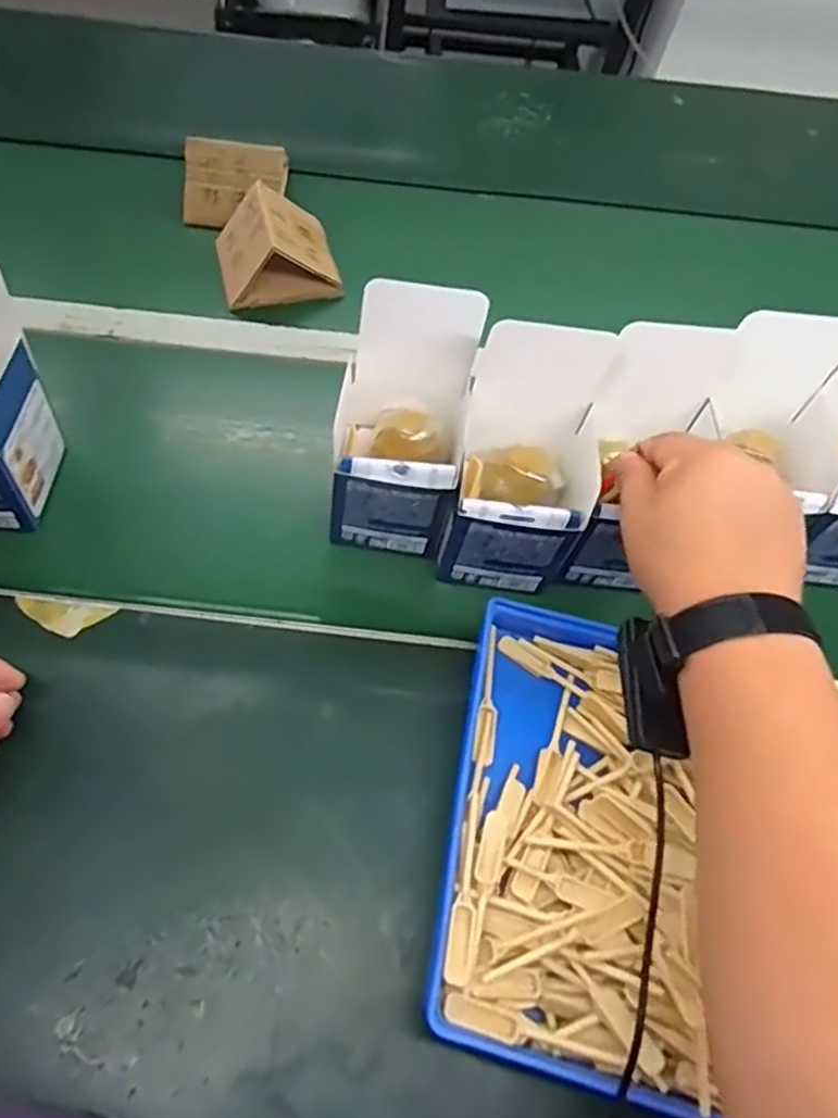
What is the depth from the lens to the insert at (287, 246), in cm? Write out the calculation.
Opposite edges: (260, 181), (260, 308)
Actual span across the view ≈ 12.4 cm
Span in the image = 308 − 181 = 127 px
Focal length ≈ 710 px
Distance = focal length × actual span / span in the image = 710 × 12.4 / 127 = 69.3 cm
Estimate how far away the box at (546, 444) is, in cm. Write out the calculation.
Opposite edges: (553, 325), (504, 591)
Actual span across the view ≈ 18.3 cm
Span in the image = √((553 − 504)² + (591 − 325)²) = 270 px
Distance = focal length × actual span / span in the image = 710 × 18.3 / 270 = 48.1 cm
